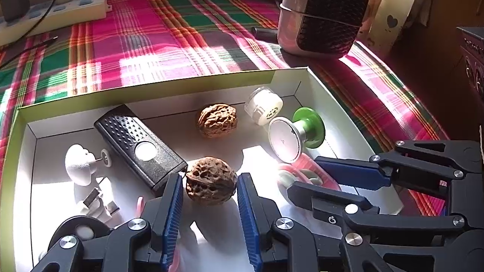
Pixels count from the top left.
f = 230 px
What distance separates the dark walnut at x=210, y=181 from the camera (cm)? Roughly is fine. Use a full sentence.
From the lens, the dark walnut at x=210, y=181 is about 11 cm away.
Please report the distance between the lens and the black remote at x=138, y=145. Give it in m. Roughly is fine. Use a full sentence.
Relative to the camera, the black remote at x=138, y=145 sits at a depth of 0.13 m.
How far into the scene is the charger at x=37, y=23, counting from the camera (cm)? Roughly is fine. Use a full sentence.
The camera is separated from the charger at x=37, y=23 by 24 cm.
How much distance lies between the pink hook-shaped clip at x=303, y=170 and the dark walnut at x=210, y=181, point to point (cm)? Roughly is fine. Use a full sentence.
The 3D distance between the pink hook-shaped clip at x=303, y=170 and the dark walnut at x=210, y=181 comes to 8 cm.
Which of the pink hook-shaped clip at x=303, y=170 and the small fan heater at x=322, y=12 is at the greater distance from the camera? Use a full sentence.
From the camera's viewpoint, the farther of the pink hook-shaped clip at x=303, y=170 and the small fan heater at x=322, y=12 is the small fan heater.
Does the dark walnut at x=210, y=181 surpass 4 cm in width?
no
